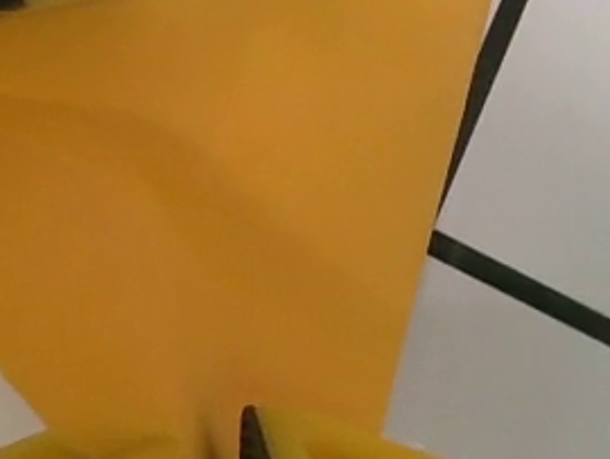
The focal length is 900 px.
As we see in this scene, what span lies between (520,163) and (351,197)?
29mm

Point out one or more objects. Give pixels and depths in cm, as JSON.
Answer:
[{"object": "paper", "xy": [245, 143], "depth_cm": 12.1}]

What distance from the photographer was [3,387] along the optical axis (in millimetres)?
119

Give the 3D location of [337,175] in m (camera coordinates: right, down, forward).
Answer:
(0.004, -0.008, 0.128)

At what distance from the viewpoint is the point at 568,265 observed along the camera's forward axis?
142 mm

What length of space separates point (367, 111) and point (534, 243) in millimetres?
33

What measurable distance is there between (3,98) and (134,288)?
0.030 m

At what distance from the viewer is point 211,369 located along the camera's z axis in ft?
0.370

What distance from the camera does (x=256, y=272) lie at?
12.2 centimetres

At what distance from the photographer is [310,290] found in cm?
12.6

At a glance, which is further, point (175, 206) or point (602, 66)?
point (602, 66)

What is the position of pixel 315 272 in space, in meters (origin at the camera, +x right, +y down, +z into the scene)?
(0.001, 0.006, 0.126)

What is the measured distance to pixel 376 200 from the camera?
132 millimetres

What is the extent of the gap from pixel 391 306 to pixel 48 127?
0.055m

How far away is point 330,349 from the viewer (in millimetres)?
127

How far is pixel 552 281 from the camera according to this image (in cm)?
14.1

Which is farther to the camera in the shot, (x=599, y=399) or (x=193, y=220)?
(x=599, y=399)

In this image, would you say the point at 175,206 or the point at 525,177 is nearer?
the point at 175,206
